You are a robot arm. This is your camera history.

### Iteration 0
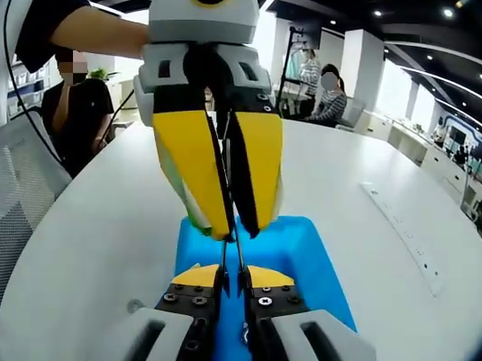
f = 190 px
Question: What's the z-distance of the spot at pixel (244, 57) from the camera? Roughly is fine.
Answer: 0.11 m


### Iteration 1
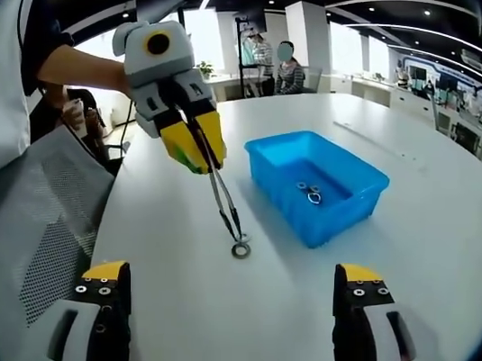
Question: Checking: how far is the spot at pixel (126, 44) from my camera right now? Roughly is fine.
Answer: 0.13 m

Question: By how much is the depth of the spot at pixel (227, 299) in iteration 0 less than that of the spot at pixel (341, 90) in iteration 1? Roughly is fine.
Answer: 2.57 m

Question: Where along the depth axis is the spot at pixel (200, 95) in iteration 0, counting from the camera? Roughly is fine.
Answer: 0.08 m

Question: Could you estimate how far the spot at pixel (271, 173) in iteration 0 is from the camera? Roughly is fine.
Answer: 0.07 m

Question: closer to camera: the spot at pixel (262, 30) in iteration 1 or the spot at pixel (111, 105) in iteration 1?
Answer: the spot at pixel (262, 30) in iteration 1

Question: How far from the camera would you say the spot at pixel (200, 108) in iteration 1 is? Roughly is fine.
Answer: 0.15 m

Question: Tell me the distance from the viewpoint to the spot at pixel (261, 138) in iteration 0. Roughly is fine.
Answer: 0.07 m

